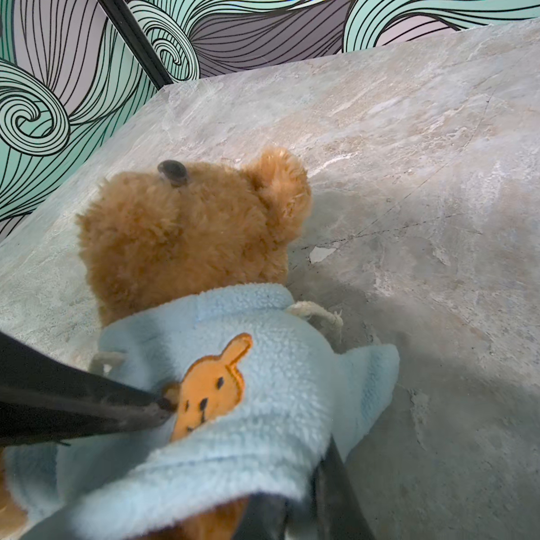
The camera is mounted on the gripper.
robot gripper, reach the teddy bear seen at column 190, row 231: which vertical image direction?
up
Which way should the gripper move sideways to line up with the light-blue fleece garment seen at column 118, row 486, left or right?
left
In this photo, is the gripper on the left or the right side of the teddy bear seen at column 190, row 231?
right
